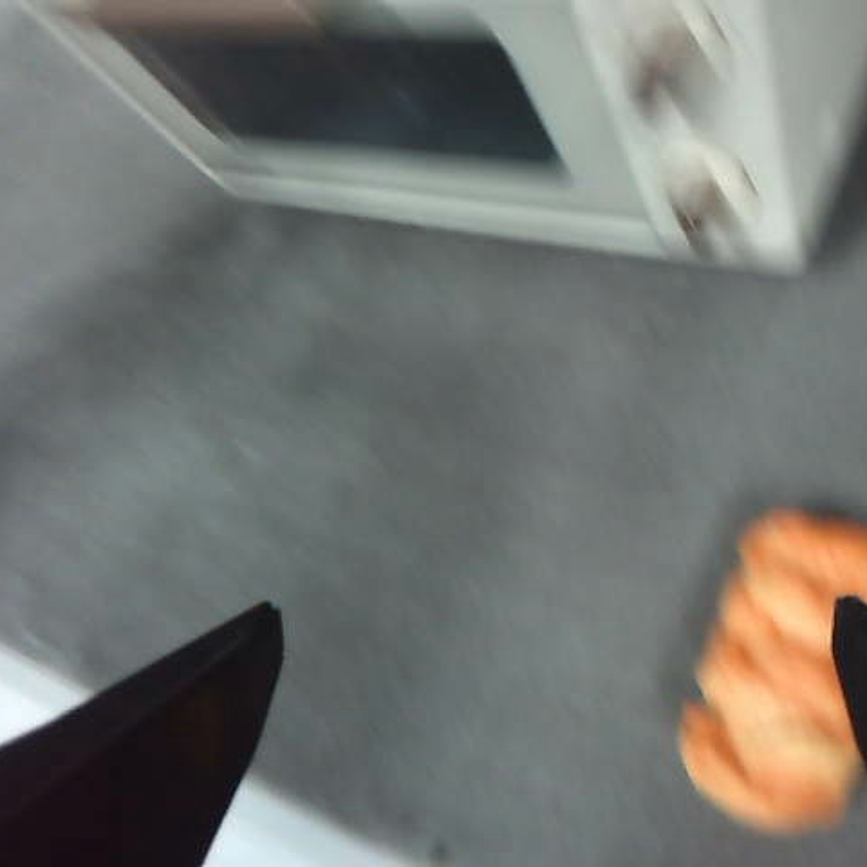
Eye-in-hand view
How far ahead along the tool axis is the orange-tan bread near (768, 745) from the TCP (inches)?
4.1 in.

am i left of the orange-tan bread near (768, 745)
Yes.

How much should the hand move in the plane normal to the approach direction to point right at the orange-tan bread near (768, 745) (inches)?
2.7 in to the right, 4.7 in down.

